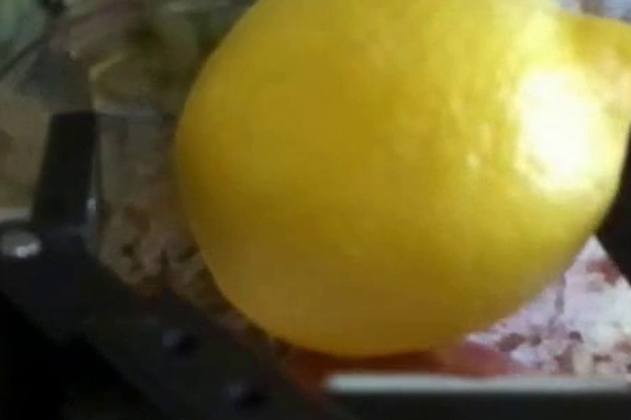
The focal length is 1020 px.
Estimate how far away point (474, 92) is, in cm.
13.2
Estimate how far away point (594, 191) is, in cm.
13.8
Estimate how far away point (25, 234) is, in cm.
11.9
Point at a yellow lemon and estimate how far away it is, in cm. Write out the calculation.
Location: (398, 145)
Endpoints: (206, 58), (582, 245)
Size in pixels = sqrt((582 - 206)**2 + (245 - 58)**2) = 420 px
Actual size ~ 6.0 cm
Depth = focal length * actual size / size in pixels = 1020 * 6.0 / 420 = 14.6 cm
